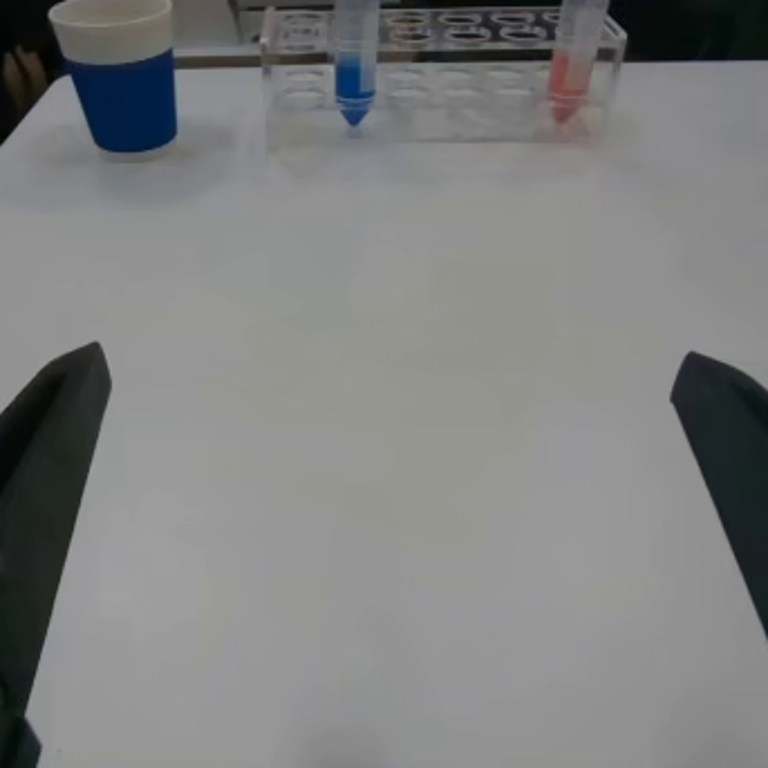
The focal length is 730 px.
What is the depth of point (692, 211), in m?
0.438
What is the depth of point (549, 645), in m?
0.236
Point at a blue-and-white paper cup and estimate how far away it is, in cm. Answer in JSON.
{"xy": [124, 99], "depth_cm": 46.6}
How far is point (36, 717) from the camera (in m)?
0.222
